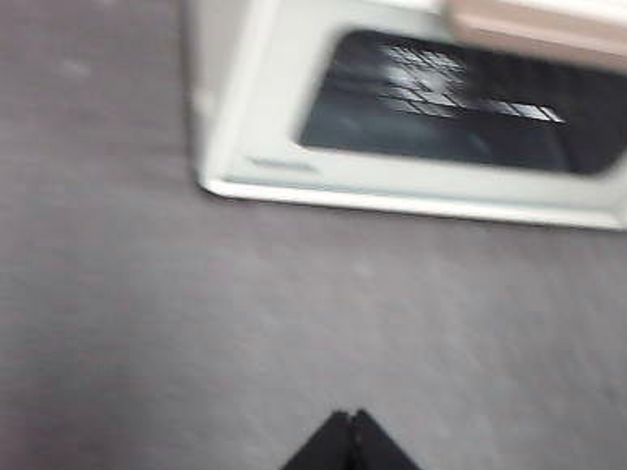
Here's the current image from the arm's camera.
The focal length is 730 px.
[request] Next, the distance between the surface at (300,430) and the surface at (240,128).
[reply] 16.9 cm
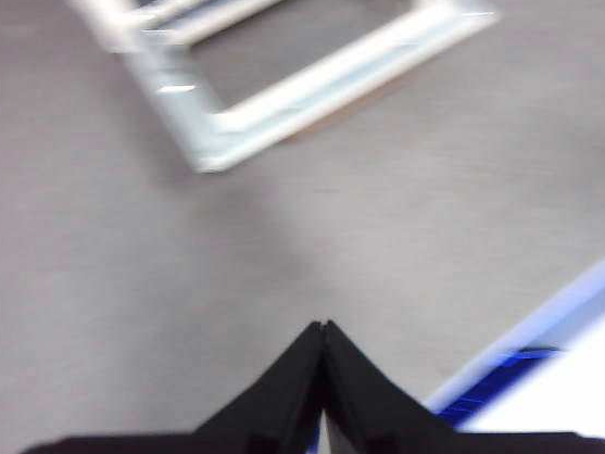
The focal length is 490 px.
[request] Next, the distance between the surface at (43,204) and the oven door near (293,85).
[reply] 24.5 cm
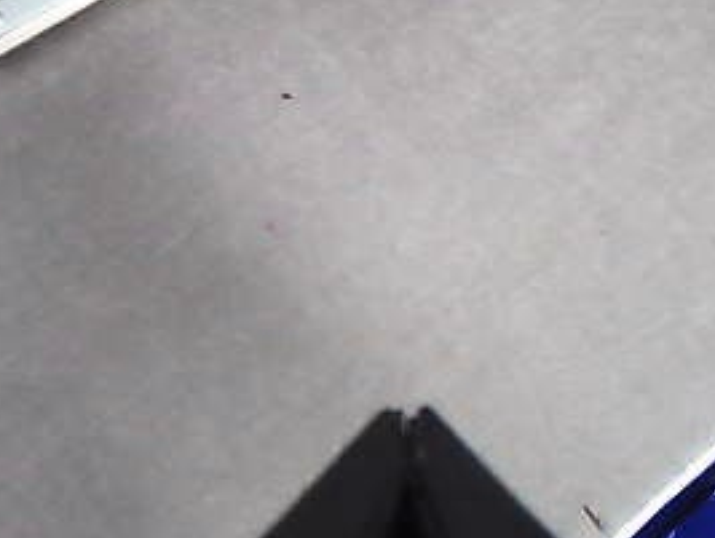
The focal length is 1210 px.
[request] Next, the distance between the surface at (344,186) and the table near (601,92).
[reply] 9.8 cm
